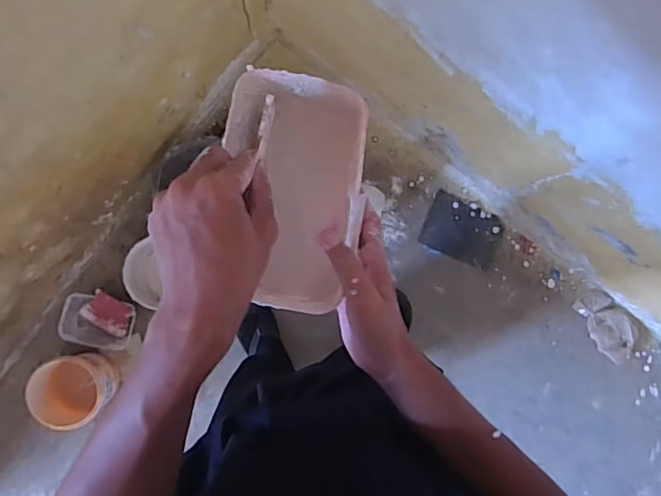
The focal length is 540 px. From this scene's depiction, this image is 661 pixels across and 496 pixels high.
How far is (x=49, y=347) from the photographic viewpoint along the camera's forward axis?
4.961ft

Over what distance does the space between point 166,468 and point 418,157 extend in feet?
4.162

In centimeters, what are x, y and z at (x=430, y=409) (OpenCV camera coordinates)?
(8.6, 13.6, 44.4)

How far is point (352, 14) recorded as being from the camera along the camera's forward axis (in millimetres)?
1130

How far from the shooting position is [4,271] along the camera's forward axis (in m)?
1.126

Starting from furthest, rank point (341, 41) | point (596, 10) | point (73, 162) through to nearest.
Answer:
point (341, 41) → point (73, 162) → point (596, 10)

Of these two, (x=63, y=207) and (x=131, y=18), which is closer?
(x=131, y=18)

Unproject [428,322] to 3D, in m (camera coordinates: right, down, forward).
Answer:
(0.291, 0.219, 1.543)

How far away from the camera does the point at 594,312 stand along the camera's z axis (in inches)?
61.06

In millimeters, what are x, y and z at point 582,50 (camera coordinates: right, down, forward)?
(353, -273, 732)

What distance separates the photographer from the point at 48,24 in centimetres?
77.6

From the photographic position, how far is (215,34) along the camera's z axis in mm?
1242

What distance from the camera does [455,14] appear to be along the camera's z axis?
2.880ft

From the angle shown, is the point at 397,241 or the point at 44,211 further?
the point at 397,241

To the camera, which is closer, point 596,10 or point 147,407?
point 147,407

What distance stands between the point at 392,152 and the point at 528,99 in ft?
2.078

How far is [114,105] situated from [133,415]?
0.853 metres

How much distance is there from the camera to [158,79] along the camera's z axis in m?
1.162

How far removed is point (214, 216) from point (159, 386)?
0.377 ft

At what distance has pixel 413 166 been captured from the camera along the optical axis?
155.0cm

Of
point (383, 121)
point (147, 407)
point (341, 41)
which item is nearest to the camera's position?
point (147, 407)

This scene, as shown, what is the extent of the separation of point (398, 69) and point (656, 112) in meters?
0.629

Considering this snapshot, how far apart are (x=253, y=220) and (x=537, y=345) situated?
1.387m
